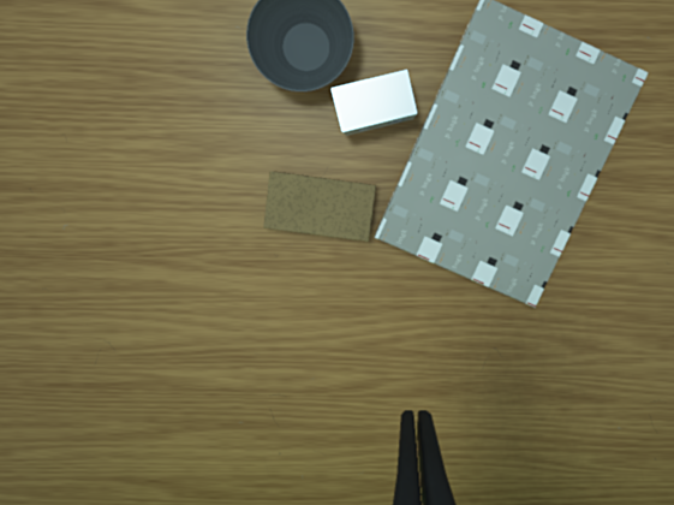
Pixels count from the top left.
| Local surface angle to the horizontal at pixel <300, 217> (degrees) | 0° |
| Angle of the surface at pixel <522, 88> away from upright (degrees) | 90° |
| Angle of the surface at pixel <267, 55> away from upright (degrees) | 36° |
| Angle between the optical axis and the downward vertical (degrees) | 11° |
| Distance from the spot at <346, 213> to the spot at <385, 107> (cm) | 10.6 cm |
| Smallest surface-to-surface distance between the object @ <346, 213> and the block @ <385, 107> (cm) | 4.3 cm |
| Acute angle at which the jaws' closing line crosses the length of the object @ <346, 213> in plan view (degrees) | 7° |
